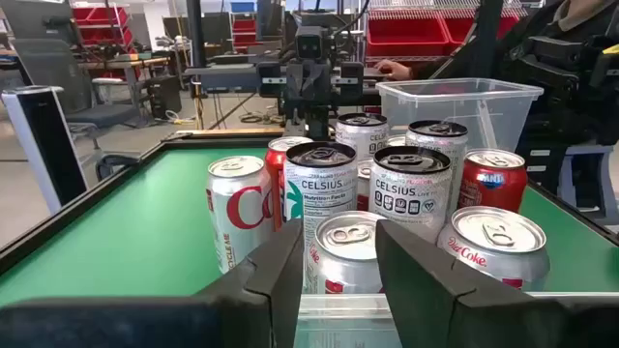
more distant: pixel (x=119, y=134) or pixel (x=1, y=218): Pixel (x=119, y=134).
estimated 3D distance, pixel (x=1, y=218) to pixel (x=434, y=219): 282.3 cm.
nearest to cam (pixel (x=315, y=78)|pixel (x=437, y=159)): Pixel (x=437, y=159).
viewer distance to pixel (x=434, y=219): 21.3 cm.
